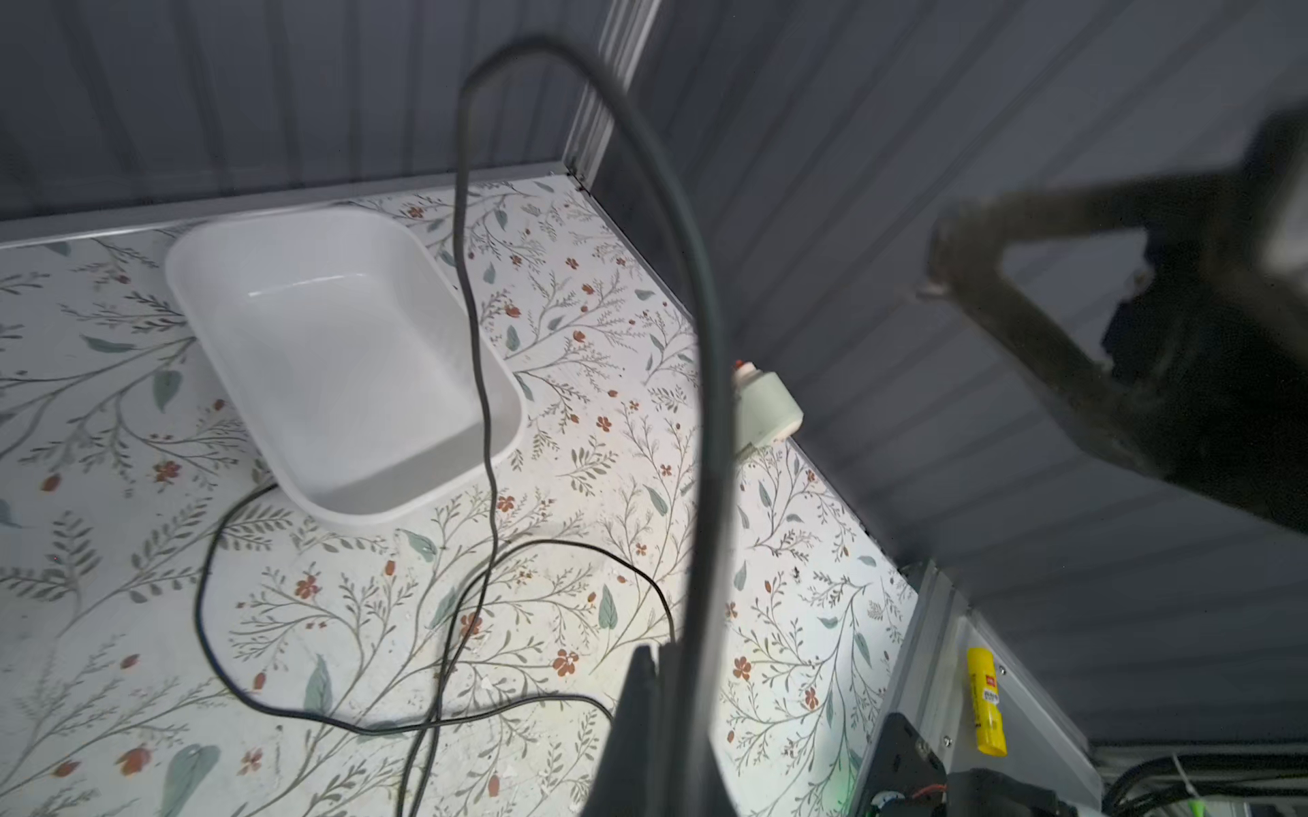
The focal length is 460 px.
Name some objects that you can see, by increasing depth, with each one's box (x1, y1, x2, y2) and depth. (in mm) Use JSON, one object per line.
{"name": "white plastic tray", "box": [166, 207, 526, 530], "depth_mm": 386}
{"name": "yellow glue stick", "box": [967, 648, 1008, 757], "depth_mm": 473}

